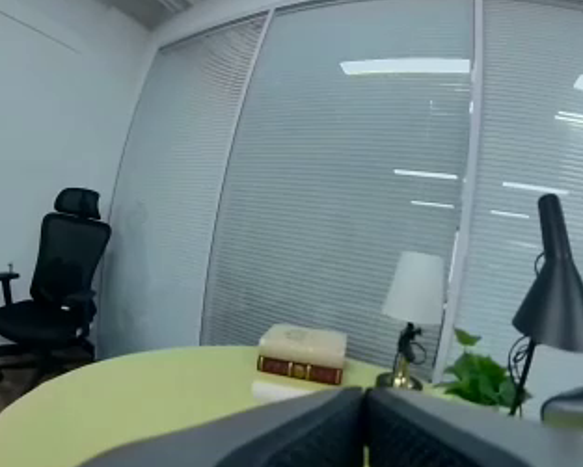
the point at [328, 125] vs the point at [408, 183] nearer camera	point at [408, 183]
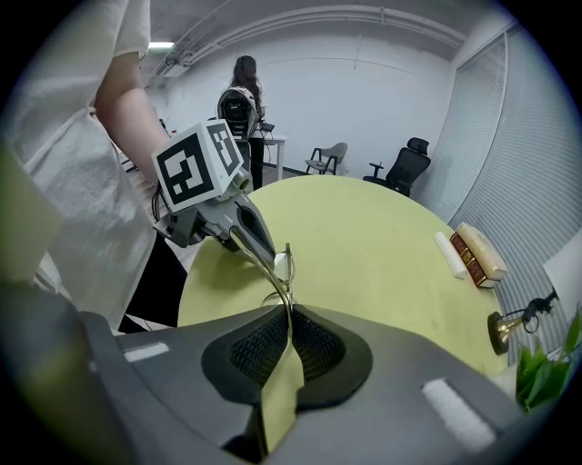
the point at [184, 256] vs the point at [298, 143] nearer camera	point at [184, 256]
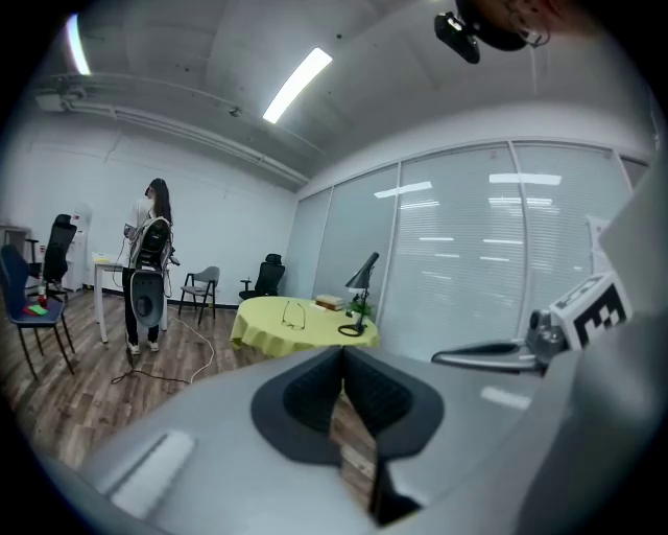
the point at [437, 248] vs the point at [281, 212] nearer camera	point at [437, 248]
